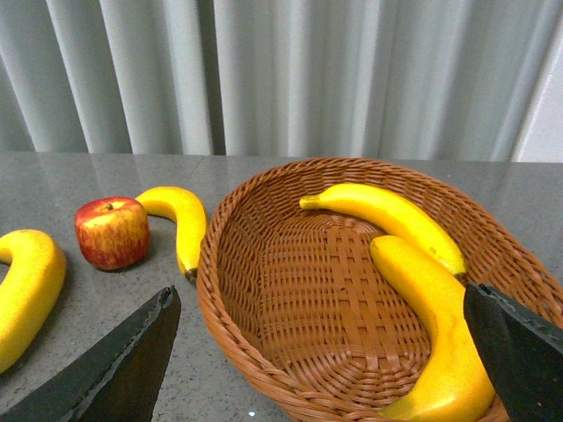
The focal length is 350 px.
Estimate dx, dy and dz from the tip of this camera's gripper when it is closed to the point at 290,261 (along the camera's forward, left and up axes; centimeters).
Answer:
(25.0, 0.0, -2.4)

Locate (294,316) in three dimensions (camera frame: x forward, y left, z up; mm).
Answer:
(287, -10, -83)

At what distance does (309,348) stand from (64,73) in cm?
64.1

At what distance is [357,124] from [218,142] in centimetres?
25.5

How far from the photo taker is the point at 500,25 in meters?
0.543

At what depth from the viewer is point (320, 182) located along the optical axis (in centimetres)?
43.2

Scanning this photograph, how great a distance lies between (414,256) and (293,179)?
173 millimetres

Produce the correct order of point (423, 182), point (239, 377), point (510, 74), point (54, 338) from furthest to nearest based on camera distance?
point (510, 74)
point (423, 182)
point (54, 338)
point (239, 377)

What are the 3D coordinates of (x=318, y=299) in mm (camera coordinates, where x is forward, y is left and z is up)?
(305, -32, -73)

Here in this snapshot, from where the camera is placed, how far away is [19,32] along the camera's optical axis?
0.561m

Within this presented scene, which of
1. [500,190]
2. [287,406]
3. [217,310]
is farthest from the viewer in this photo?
[500,190]

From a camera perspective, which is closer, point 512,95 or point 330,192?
point 330,192

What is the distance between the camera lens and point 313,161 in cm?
43.2

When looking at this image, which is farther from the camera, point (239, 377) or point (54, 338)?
point (54, 338)

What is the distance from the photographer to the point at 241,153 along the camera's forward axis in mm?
654

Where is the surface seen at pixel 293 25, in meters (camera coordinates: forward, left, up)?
(0.533, -0.016, 0.290)

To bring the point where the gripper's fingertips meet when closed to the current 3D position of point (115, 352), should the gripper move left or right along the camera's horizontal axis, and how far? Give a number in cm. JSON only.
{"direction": "left", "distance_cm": 4.2}

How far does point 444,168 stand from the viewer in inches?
23.66

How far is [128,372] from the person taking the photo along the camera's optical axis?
0.073 m

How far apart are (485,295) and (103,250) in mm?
330

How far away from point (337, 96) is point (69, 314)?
51.8 centimetres

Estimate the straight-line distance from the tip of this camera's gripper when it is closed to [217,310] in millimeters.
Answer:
132

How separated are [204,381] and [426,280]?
0.602 ft

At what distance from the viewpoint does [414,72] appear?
589 millimetres

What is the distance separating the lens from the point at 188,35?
544 mm

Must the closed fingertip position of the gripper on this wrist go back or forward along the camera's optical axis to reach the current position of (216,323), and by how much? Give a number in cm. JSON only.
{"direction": "forward", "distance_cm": 10.6}
